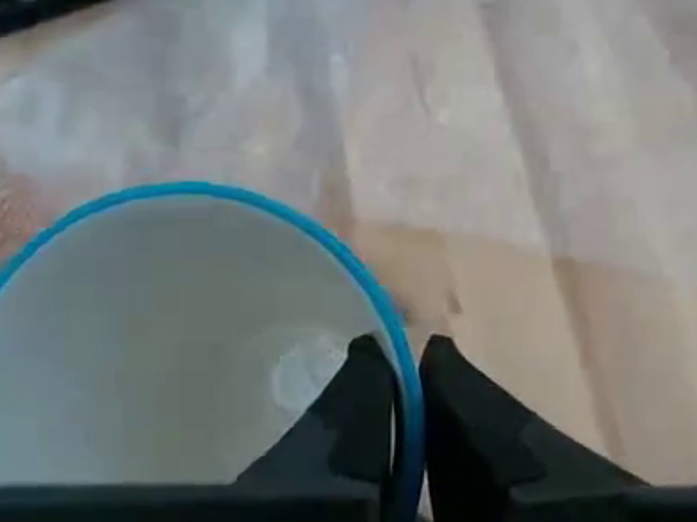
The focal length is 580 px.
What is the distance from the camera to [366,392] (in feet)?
0.268

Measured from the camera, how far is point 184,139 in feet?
1.225

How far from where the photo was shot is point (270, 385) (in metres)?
0.145

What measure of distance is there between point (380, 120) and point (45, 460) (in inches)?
10.51

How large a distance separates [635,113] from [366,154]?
146mm

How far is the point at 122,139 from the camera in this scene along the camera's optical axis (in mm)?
387

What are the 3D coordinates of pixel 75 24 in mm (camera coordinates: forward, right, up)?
(454, -213, 186)

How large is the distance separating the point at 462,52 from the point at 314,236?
0.923 feet

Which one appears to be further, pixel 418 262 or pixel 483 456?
pixel 418 262

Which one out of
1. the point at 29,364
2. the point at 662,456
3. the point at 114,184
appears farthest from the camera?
the point at 114,184

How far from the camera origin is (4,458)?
11.5cm

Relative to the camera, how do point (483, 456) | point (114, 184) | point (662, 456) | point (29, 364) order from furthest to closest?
point (114, 184) > point (662, 456) > point (29, 364) > point (483, 456)

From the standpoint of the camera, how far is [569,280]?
27.4cm

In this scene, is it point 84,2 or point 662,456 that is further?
point 84,2

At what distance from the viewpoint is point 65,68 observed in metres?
0.434

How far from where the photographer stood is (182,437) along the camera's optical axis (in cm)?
14.0

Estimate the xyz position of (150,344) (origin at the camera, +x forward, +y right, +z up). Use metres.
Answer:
(0.135, -0.046, -0.020)

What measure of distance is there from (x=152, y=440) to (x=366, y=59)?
291 mm

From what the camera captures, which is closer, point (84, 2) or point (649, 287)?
point (649, 287)

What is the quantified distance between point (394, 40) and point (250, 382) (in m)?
0.284

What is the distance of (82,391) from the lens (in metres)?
0.128

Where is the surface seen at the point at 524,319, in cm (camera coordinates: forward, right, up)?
(27.2, 8.4, -2.8)
